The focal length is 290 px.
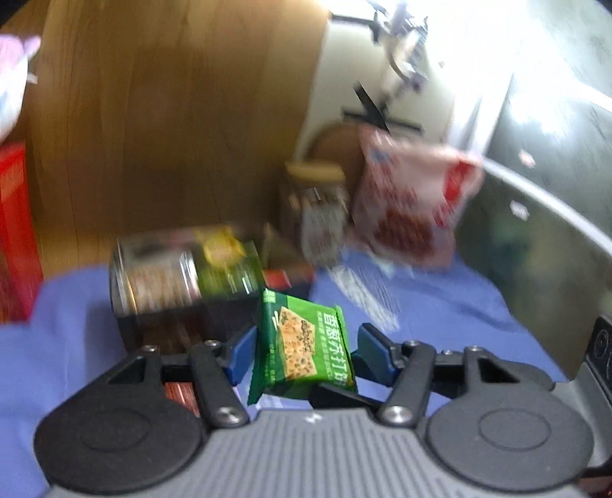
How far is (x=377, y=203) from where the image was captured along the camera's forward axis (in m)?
0.483

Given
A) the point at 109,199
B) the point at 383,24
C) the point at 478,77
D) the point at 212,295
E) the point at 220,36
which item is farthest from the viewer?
the point at 478,77

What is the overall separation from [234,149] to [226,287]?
21.7 cm

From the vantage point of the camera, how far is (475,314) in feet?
1.414

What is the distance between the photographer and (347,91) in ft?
1.365

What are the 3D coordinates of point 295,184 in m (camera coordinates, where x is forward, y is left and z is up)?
(0.395, 0.025, 0.113)

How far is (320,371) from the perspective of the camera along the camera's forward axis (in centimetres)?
12.4

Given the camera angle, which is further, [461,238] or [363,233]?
[461,238]

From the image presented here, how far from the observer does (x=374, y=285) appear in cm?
43.4

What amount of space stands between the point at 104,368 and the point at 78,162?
260mm

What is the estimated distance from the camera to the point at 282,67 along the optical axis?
330mm

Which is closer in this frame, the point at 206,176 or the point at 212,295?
the point at 212,295

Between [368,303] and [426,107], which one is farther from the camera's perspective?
[426,107]

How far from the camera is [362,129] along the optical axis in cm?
45.9

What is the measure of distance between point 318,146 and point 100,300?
0.399 metres

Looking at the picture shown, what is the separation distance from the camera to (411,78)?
380mm

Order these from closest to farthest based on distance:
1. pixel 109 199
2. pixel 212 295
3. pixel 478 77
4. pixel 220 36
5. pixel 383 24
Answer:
pixel 212 295 < pixel 220 36 < pixel 109 199 < pixel 383 24 < pixel 478 77

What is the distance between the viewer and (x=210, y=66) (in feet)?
0.925

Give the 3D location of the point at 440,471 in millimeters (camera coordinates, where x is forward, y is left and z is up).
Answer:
(41, -25, -40)

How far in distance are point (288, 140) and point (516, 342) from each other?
1.702ft

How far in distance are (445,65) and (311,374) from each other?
66.9 cm

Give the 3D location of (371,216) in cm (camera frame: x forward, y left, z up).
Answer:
(50.1, -10.4, 8.5)

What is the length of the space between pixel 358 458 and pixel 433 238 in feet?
1.607
